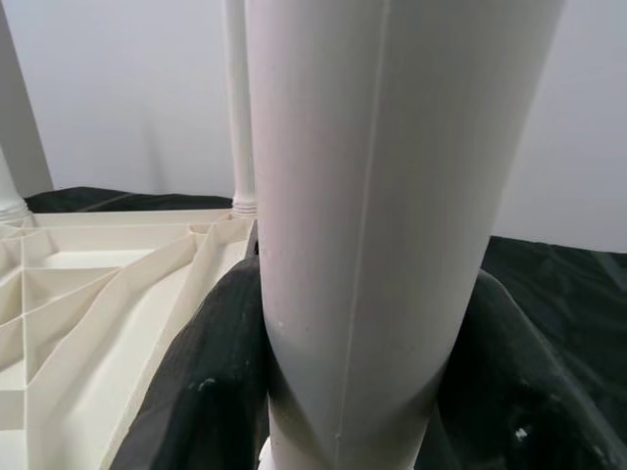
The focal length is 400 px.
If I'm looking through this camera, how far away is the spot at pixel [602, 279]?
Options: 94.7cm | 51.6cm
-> 51.6cm
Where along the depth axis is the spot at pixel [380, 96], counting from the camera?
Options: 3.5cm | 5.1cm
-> 5.1cm
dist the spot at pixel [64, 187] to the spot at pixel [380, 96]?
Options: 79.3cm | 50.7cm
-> 79.3cm
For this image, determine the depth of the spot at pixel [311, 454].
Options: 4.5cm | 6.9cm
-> 6.9cm
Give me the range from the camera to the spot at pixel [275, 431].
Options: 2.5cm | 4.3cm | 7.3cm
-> 7.3cm
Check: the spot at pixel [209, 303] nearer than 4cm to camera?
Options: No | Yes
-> No
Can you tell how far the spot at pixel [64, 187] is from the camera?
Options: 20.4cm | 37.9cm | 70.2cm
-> 70.2cm
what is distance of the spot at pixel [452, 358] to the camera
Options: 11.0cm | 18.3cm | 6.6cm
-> 6.6cm
